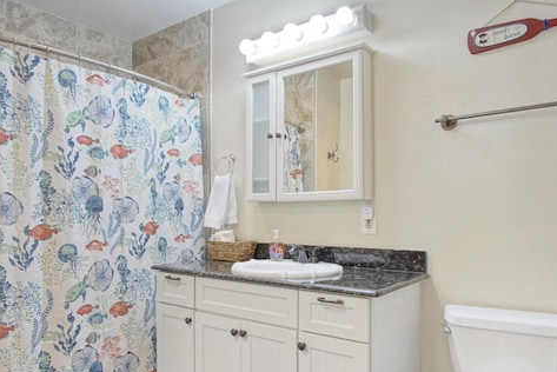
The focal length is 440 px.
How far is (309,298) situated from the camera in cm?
171

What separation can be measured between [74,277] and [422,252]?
1677 mm

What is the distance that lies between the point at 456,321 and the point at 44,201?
1881 mm

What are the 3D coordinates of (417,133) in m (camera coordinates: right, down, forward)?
(0.64, -0.24, 2.02)

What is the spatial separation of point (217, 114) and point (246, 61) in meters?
0.42

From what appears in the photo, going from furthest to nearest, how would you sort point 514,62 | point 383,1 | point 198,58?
point 198,58 > point 383,1 > point 514,62

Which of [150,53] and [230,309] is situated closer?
[230,309]

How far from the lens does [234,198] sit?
267cm

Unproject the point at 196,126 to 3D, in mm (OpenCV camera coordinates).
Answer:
(-522, -376, 2795)

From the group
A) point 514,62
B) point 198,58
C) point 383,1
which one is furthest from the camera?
point 198,58

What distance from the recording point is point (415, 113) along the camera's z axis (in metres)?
2.03

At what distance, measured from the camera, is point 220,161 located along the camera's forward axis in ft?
9.20

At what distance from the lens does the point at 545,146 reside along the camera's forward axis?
171cm

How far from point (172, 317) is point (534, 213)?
1.72 metres

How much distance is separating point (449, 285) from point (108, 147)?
1.81m

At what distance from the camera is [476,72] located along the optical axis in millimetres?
1882

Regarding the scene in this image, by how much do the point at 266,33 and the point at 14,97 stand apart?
1284mm

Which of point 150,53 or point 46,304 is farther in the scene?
point 150,53

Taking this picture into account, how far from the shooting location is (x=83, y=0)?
2722mm

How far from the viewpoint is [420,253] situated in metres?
1.97

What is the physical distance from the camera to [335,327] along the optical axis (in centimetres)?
164

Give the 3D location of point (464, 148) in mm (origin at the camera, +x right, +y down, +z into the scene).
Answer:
(802, -159, 1887)

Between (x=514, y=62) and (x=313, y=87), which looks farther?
(x=313, y=87)
